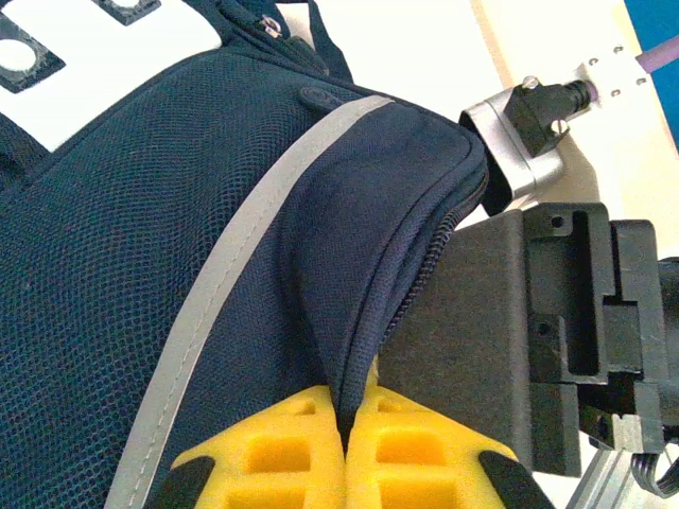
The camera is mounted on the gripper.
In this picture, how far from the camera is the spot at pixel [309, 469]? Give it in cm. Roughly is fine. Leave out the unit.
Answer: 6
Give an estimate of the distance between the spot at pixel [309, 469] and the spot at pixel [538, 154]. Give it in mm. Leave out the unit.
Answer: 136
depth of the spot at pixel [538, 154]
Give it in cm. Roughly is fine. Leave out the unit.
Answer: 15
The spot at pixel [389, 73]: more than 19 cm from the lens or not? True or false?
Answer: True.
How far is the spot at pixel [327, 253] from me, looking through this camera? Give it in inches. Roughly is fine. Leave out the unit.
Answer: 4
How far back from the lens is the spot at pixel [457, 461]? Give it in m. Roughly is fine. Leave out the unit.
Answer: 0.06
